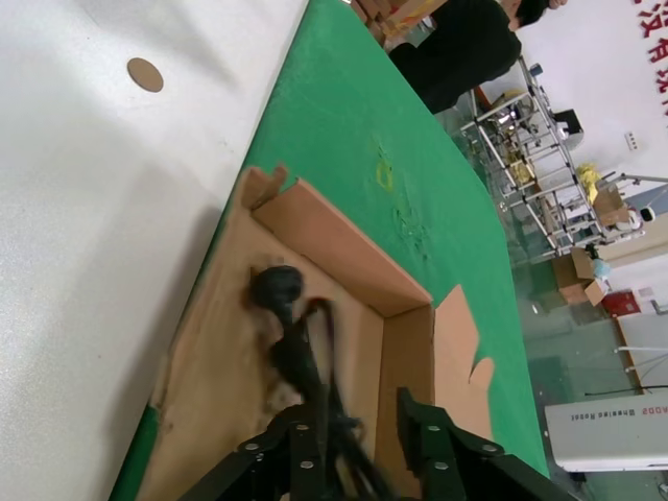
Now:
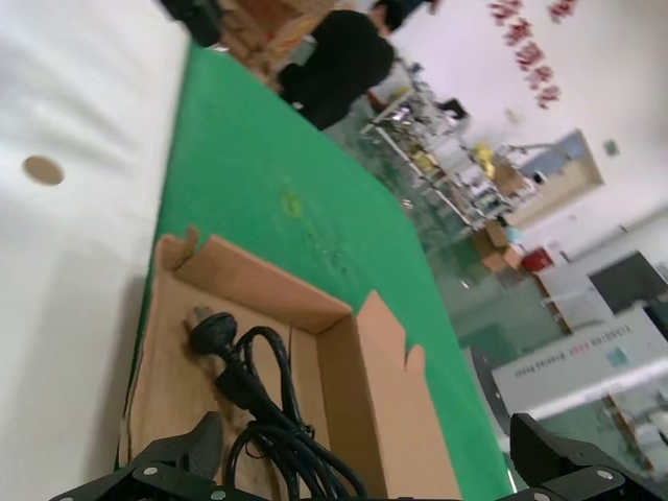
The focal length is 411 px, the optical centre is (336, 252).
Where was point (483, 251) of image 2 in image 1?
[563, 279]
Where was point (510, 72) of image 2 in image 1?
[644, 92]
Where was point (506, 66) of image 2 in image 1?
[642, 85]
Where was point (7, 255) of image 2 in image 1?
[90, 150]
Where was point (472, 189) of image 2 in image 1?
[566, 211]
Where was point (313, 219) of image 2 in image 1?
[404, 196]
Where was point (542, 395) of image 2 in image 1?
[597, 447]
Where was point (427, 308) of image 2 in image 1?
[503, 322]
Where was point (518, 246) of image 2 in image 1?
[604, 283]
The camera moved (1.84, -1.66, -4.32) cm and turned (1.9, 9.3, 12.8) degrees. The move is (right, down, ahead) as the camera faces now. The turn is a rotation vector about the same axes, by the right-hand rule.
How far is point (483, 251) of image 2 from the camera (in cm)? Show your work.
Same point in image 1: (563, 279)
Lens distortion: small
With the camera's turn undone = (563, 279) rotated by (-1.9, -9.3, -12.8) degrees = (485, 250)
Parallax in x = 485 − 483 = 2 px, too small to triangulate
Estimated depth ≈ 528.5 cm
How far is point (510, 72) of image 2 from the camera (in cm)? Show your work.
Same point in image 1: (644, 92)
Lens distortion: small
With the camera's turn undone = (644, 92) rotated by (-1.9, -9.3, -12.8) degrees = (512, 71)
Parallax in x = 512 − 510 = 2 px, too small to triangulate
Estimated depth ≈ 488.3 cm
